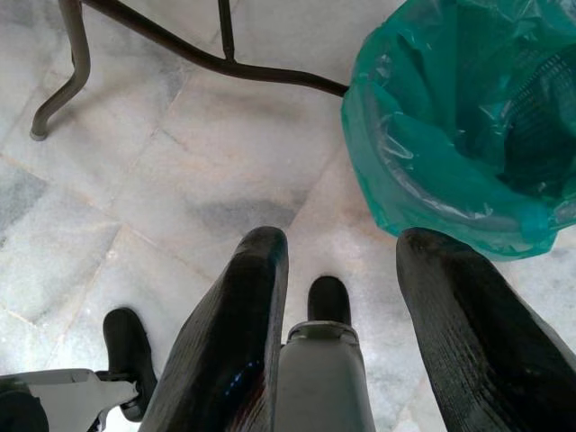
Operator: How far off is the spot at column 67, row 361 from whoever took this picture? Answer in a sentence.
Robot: The spot at column 67, row 361 is at a depth of 66.0 centimetres.
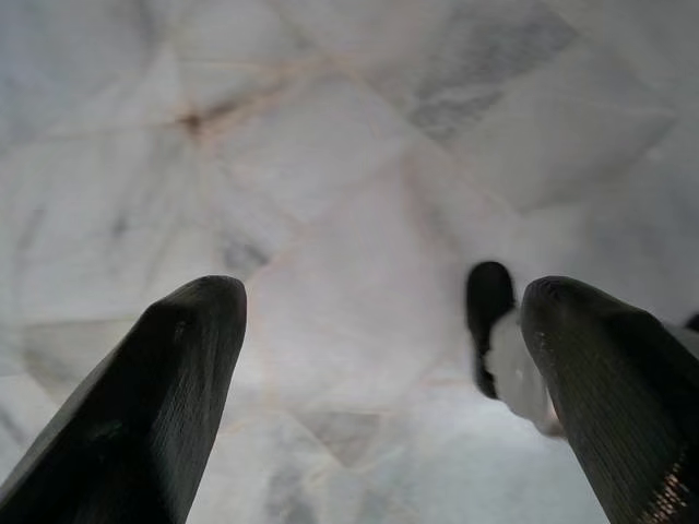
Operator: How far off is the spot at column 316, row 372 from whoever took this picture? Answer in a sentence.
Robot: The spot at column 316, row 372 is at a depth of 68.0 centimetres.
